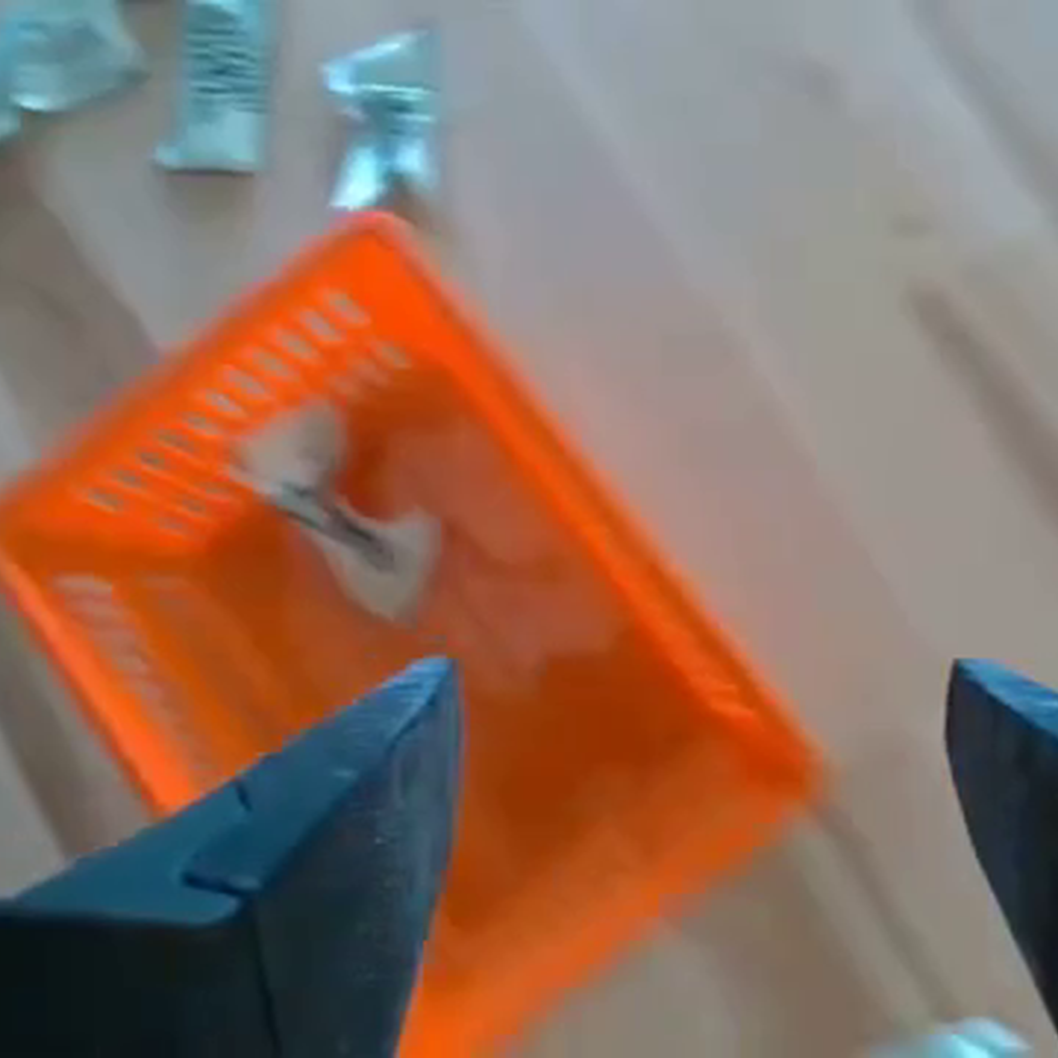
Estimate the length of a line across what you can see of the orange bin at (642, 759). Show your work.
Real size ≈ 15.2 cm
Edge pixels: (161, 369), (618, 948)
Apparent size = √((618 − 161)² + (948 − 369)²) = 738 px
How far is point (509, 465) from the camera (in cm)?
24.8
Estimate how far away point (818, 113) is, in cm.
25.2
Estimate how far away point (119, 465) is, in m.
0.212
